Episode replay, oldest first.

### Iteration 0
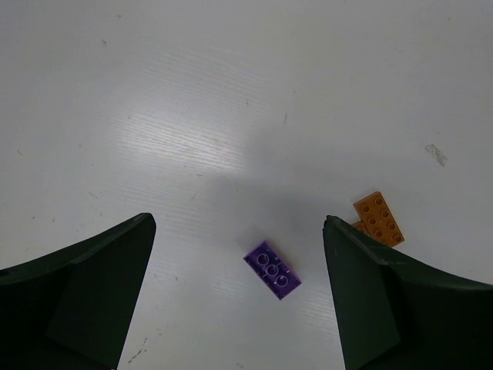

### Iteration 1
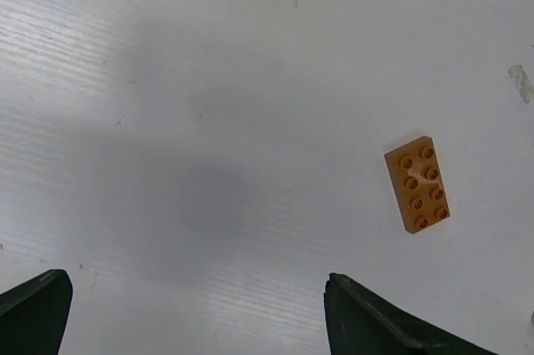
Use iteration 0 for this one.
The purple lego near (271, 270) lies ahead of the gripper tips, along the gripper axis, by 6.0 cm.
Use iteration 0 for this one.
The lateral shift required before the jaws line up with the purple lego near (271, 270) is 3.3 cm to the right.
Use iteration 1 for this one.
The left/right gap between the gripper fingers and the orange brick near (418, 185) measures 15.0 cm to the right.
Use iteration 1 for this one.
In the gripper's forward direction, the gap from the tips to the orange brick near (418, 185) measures 14.5 cm.
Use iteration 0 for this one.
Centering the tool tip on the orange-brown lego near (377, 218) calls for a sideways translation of 15.1 cm to the right.
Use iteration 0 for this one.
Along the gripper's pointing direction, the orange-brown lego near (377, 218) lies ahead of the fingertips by 10.6 cm.
